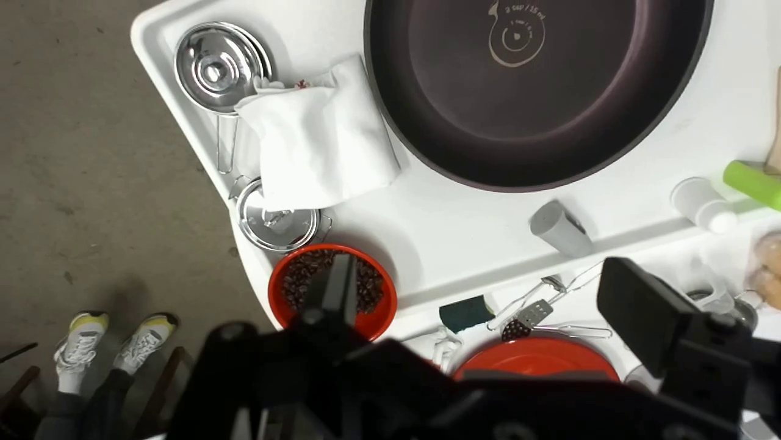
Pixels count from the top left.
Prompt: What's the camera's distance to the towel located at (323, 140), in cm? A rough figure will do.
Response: 49 centimeters

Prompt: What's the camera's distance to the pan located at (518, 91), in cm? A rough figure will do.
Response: 49 centimeters

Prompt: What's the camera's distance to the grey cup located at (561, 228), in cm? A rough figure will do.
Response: 51 centimeters

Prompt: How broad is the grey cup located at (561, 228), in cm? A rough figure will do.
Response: 4 centimeters

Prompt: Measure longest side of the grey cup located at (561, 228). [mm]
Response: 76 millimeters

